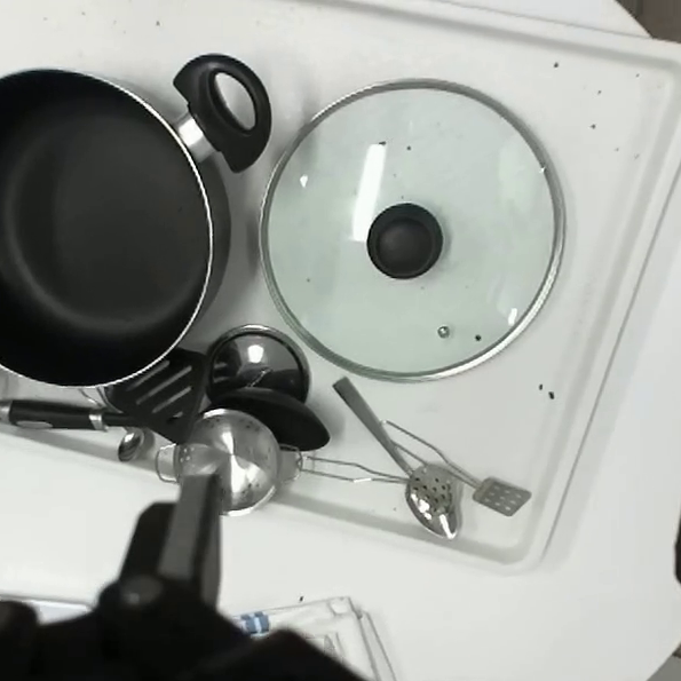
Which is farther out, the pot or the lid?
the pot
Check whether the width of the lid is under 11cm. (Y/N)
N
Estimate depth: the tray.
approx. 66.6cm
